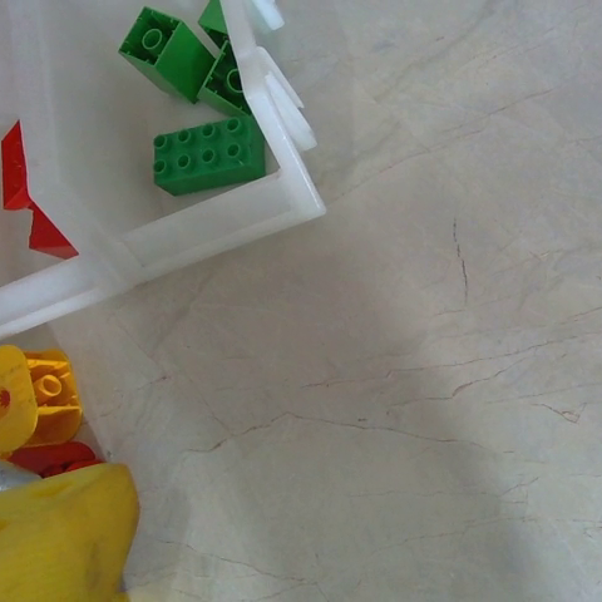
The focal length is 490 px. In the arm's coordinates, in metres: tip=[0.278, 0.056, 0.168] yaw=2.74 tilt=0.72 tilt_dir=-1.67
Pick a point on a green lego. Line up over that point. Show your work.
Green lego: pixel (161, 47)
Going straight down, the gripper lands at: (459, 441)
Error right in the picture ≈ -0.154 m
Error up in the picture ≈ 0.220 m
Picture right, in the arm's axes = (cos(yaw), sin(yaw)) = (cos(2.74), sin(2.74)) = (-0.920, 0.391)
Picture up, in the arm's axes = (-sin(yaw), cos(yaw)) = (-0.391, -0.920)
Move = error right × picture right + error up × picture up = -0.154 × (-0.920, 0.391) + 0.220 × (-0.391, -0.920) = (0.056, -0.263) m
Goal = tip + move = (0.278, 0.056) + (0.056, -0.263) = (0.334, -0.207) m
Distance to move = √(0.056² + (-0.263)²) = 0.269 m
Lined up already (within 0.02 m)? 0.269 ≥ 0.02, so no
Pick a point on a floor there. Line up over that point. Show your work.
Floor there: pixel (398, 400)
Going straight down, the gripper lands at: (459, 441)
Error right in the picture ≈ -0.030 m
Error up in the picture ≈ 0.020 m
Picture right, in the arm's axes = (cos(yaw), sin(yaw)) = (cos(2.74), sin(2.74)) = (-0.920, 0.391)
Picture up, in the arm's axes = (-sin(yaw), cos(yaw)) = (-0.391, -0.920)
Move = error right × picture right + error up × picture up = -0.030 × (-0.920, 0.391) + 0.020 × (-0.391, -0.920) = (0.020, -0.030) m
Goal = tip + move = (0.278, 0.056) + (0.020, -0.030) = (0.298, 0.026) m
Distance to move = √(0.020² + (-0.030)²) = 0.036 m
Lined up already (within 0.02 m)? 0.036 ≥ 0.02, so no
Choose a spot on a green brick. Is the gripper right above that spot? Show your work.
Green brick: pixel (222, 153)
Going straight down, the gripper lands at: (459, 441)
Error right in the picture ≈ -0.123 m
Error up in the picture ≈ 0.160 m
Picture right, in the arm's axes = (cos(yaw), sin(yaw)) = (cos(2.74), sin(2.74)) = (-0.920, 0.391)
Picture up, in the arm's axes = (-sin(yaw), cos(yaw)) = (-0.391, -0.920)
Move = error right × picture right + error up × picture up = -0.123 × (-0.920, 0.391) + 0.160 × (-0.391, -0.920) = (0.051, -0.195) m
Goal = tip + move = (0.278, 0.056) + (0.051, -0.195) = (0.329, -0.139) m
Distance to move = √(0.051² + (-0.195)²) = 0.202 m
Lined up (within 0.02 m)? 0.202 ≥ 0.02, so no
